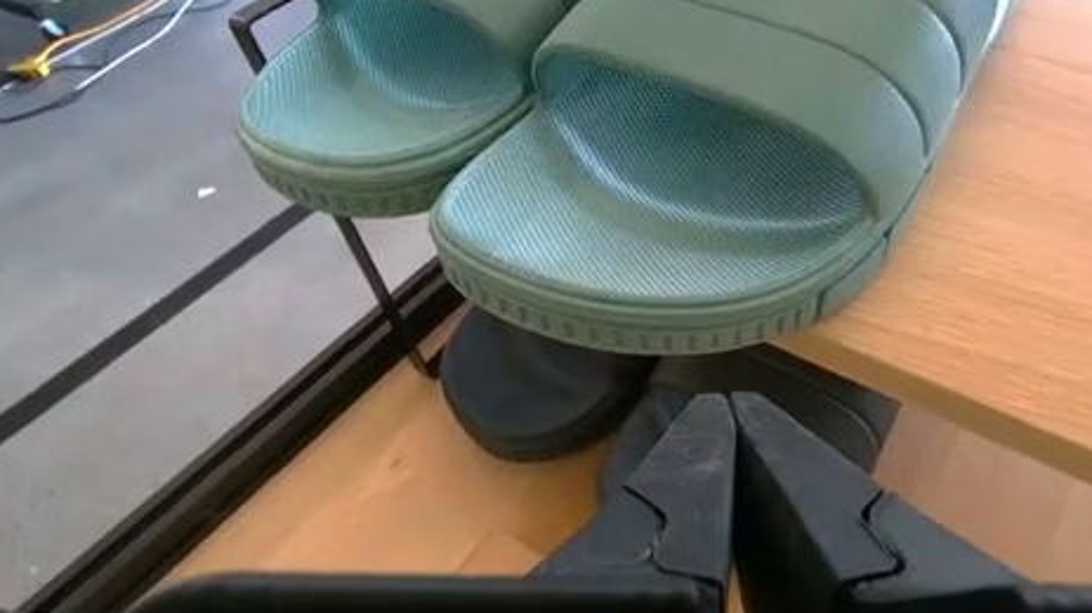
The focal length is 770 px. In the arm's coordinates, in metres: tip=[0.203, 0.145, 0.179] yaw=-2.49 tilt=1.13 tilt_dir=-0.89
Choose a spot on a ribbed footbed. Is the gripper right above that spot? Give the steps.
Ribbed footbed: at (645, 196)
Spot straight below the gripper: (729, 584)
Gap right in the picture ~ -0.015 m
Gap up in the picture ~ 0.082 m
Picture right, in the arm's axes = (cos(yaw), sin(yaw)) = (cos(-2.49), sin(-2.49)) = (-0.795, -0.606)
Picture up, in the arm's axes = (-sin(yaw), cos(yaw)) = (0.606, -0.795)
Move = gap right * picture right + gap up * picture up = -0.015 * (-0.795, -0.606) + 0.082 * (0.606, -0.795) = (0.062, -0.056) m
Goal = tip + move = (0.203, 0.145) + (0.062, -0.056) = (0.265, 0.089) m
Length of the move = sqrt(0.062**2 + (-0.056)**2) = 0.084 m
Lined up (within 0.02 m)? 0.084 >= 0.02, so no
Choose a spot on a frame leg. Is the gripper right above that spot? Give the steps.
Frame leg: at (425, 366)
Spot straight below the gripper: (729, 584)
Gap right in the picture ~ -0.135 m
Gap up in the picture ~ 0.168 m
Picture right, in the arm's axes = (cos(yaw), sin(yaw)) = (cos(-2.49), sin(-2.49)) = (-0.795, -0.606)
Picture up, in the arm's axes = (-sin(yaw), cos(yaw)) = (0.606, -0.795)
Move = gap right * picture right + gap up * picture up = -0.135 * (-0.795, -0.606) + 0.168 * (0.606, -0.795) = (0.209, -0.052) m
Goal = tip + move = (0.203, 0.145) + (0.209, -0.052) = (0.412, 0.093) m
Length of the move = sqrt(0.209**2 + (-0.052)**2) = 0.215 m
Lined up (within 0.02 m)? 0.215 >= 0.02, so no
